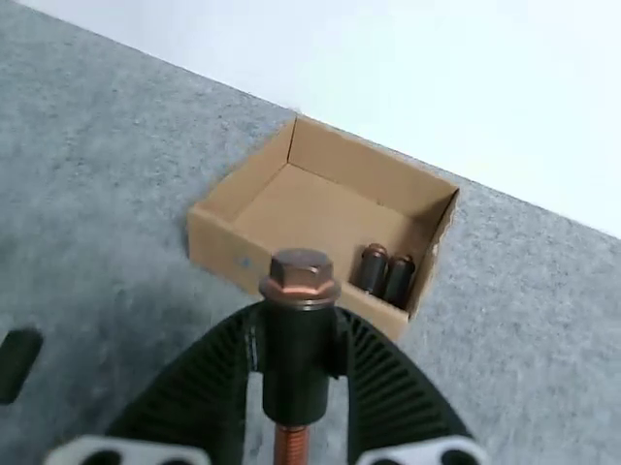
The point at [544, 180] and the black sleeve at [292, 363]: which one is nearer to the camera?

the black sleeve at [292, 363]

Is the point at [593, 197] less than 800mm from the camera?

yes

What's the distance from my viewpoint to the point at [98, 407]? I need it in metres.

approx. 0.231m

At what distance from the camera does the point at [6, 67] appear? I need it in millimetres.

approx. 432mm

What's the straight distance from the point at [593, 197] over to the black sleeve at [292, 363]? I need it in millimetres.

approx. 416mm

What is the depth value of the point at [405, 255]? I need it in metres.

approx. 0.329m

